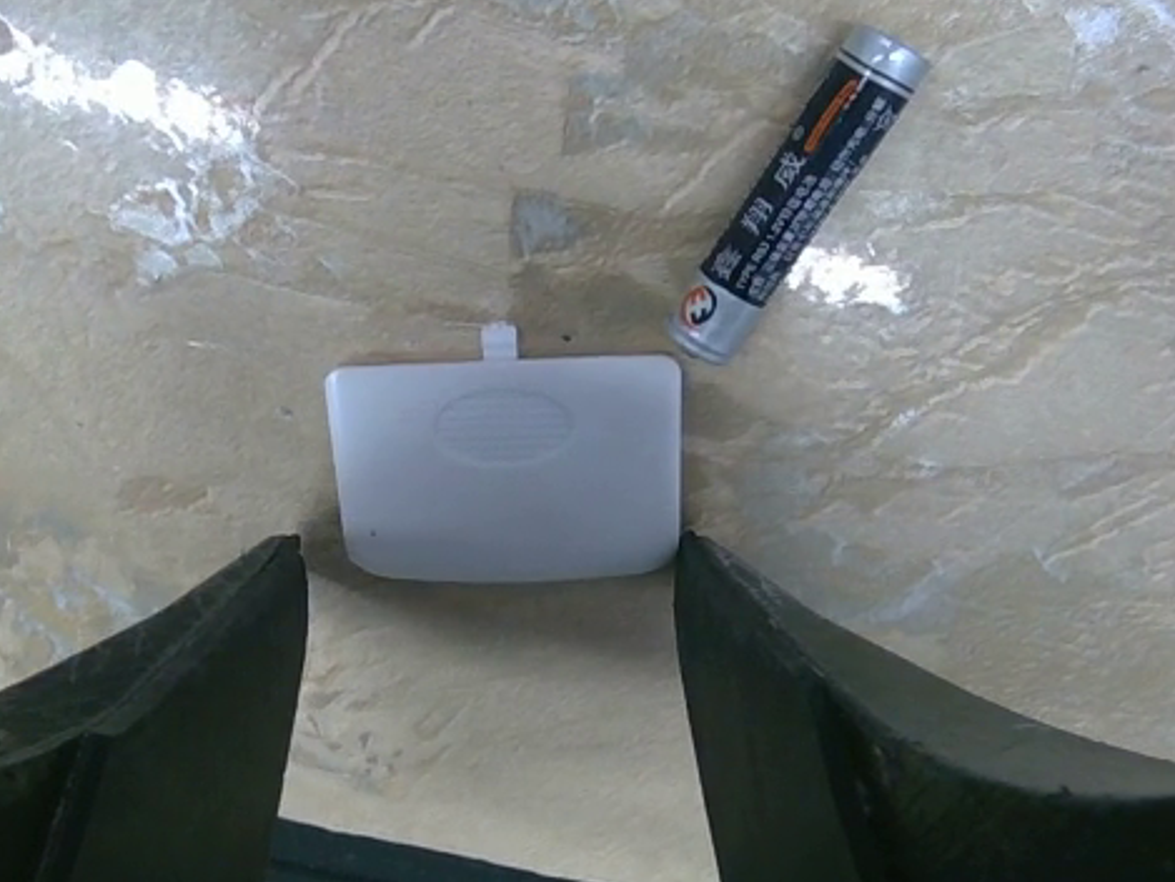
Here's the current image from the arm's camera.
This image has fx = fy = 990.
Please report the distance between the lens and the dark battery at (875, 73).
10.9 cm

So how long's the dark battery at (875, 73)?
4.3 cm

